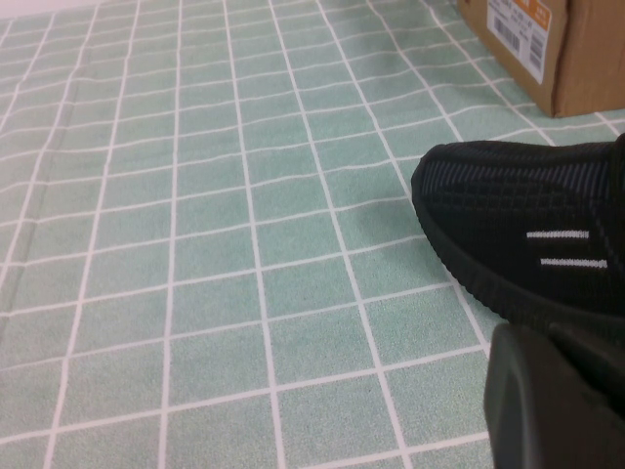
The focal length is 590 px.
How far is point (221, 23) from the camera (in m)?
0.586
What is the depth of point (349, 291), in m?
0.296
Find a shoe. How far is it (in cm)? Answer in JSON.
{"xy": [523, 220], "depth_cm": 25.8}
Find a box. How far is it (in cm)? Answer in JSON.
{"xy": [561, 48], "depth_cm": 36.4}
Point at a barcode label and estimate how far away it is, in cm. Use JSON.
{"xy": [537, 46], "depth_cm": 39.4}
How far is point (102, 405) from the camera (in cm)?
26.0
